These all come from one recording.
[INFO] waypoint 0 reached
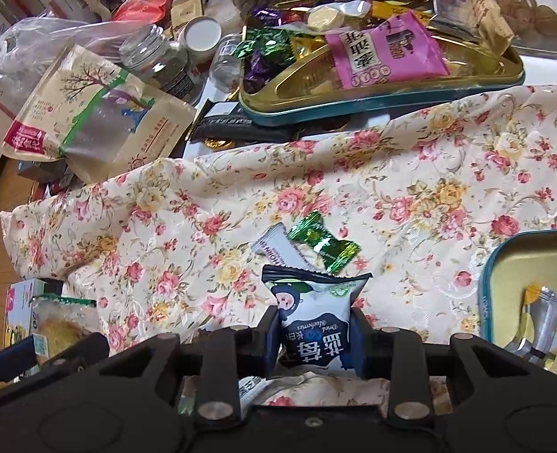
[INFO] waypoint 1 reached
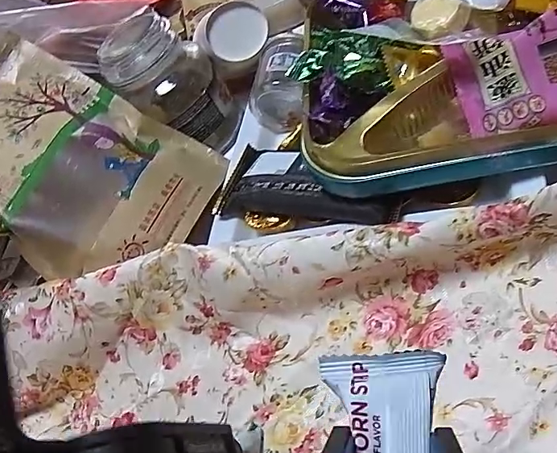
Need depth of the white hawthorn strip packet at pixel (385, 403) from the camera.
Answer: The white hawthorn strip packet at pixel (385, 403) sits about 0.129 meters away.
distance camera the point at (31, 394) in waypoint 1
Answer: It's 0.404 meters away.
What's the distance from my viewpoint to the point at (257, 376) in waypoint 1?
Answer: Its depth is about 0.357 meters.
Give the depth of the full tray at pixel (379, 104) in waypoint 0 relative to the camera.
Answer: The camera is 0.283 meters from the full tray at pixel (379, 104) in waypoint 0.
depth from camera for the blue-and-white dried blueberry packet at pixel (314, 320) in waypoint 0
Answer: Maybe 0.127 meters.
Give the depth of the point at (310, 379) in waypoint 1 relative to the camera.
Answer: The depth is 0.338 meters.
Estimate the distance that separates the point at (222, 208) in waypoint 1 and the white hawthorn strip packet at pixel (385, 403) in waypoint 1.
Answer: They're about 0.306 meters apart.
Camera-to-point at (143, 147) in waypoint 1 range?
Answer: It's roughly 0.450 meters from the lens.
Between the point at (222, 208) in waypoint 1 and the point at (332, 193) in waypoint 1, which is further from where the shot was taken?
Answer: The point at (222, 208) in waypoint 1, it's more distant.
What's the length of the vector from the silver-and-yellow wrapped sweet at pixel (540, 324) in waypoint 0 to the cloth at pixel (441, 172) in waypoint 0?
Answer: 0.156 meters
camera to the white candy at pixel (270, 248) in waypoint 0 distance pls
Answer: It's 0.283 meters away.
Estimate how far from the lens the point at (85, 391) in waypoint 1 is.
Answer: Approximately 0.414 meters.
